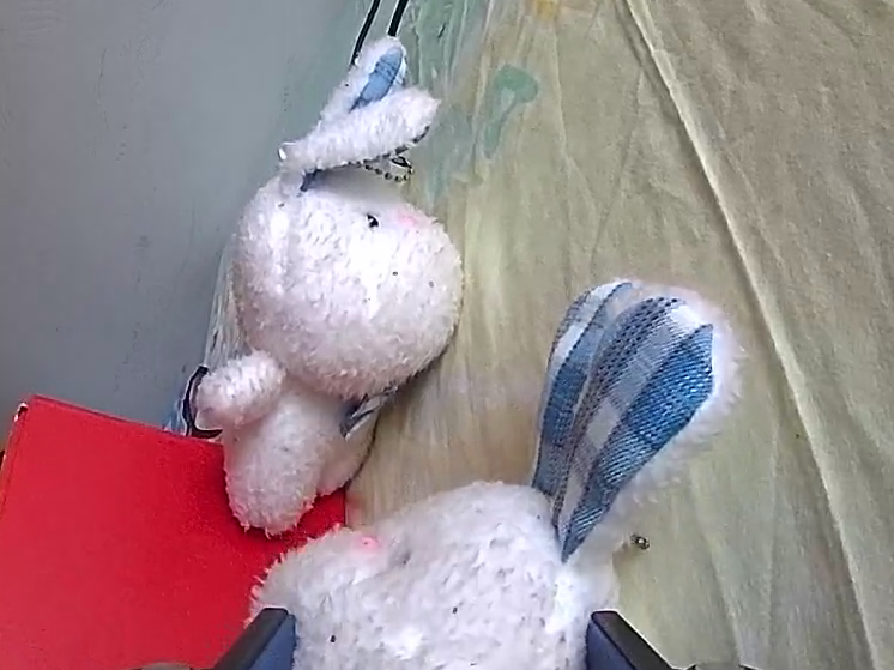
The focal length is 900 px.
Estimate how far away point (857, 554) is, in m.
0.130
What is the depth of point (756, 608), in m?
0.148
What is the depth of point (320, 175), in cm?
26.8
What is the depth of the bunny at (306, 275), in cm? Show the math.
Physical size ≈ 7.4 cm
Edge pixels: (235, 233), (437, 353)
Size in the image = √((437 - 235)² + (353 - 233)²) = 235 px
Depth = focal length · physical size / size in the image = 900 · 7.4 / 235 = 28.3 cm
